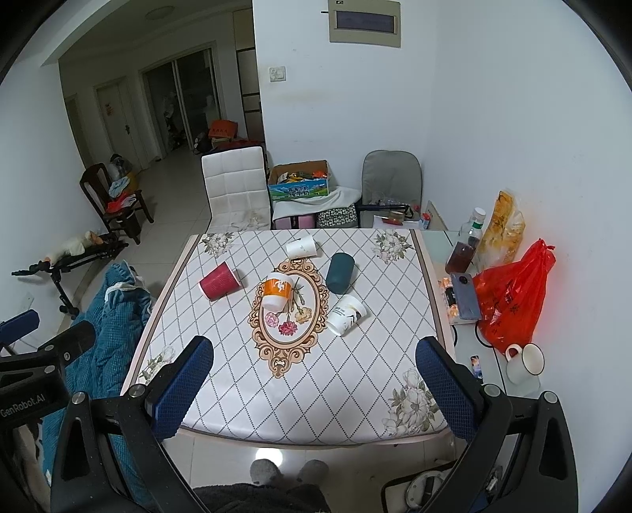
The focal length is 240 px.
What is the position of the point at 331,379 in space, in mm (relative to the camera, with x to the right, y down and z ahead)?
(41, 257, 523)

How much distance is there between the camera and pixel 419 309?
2.100 ft

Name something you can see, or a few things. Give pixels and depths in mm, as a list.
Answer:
- table (245, 387): 510 mm

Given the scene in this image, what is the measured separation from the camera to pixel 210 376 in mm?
524

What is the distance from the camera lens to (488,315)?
538 mm

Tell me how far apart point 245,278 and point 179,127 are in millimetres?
4846

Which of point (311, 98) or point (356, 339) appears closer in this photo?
point (356, 339)

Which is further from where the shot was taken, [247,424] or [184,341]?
[184,341]

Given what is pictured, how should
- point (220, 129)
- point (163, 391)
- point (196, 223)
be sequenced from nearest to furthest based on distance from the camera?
point (163, 391) → point (196, 223) → point (220, 129)

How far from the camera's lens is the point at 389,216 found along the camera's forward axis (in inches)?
54.41

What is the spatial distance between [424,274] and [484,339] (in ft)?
0.94

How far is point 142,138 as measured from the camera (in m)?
3.28

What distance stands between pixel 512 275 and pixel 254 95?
413.2 cm

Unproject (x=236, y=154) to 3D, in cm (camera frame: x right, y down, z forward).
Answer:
(-46.0, -67.5, 127.4)

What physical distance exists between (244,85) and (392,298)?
4034 millimetres

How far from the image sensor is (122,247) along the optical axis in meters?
2.00

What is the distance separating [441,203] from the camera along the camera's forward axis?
116.2cm

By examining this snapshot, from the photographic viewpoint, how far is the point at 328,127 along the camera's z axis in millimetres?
1258
